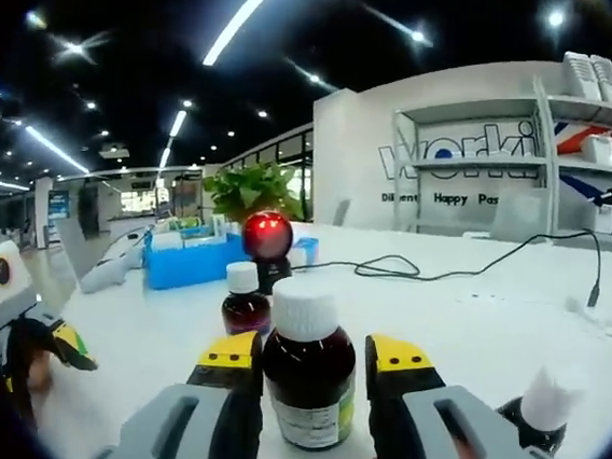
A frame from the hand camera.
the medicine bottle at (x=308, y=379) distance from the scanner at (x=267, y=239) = 11.4 inches.
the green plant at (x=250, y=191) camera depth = 27.1 inches.
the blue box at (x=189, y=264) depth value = 16.0 inches.
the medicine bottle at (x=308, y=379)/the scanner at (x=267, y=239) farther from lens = The scanner.
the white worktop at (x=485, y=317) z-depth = 8.5 inches.
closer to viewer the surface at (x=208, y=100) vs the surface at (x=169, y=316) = The surface at (x=169, y=316).
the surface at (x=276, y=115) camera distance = 165.4 inches.
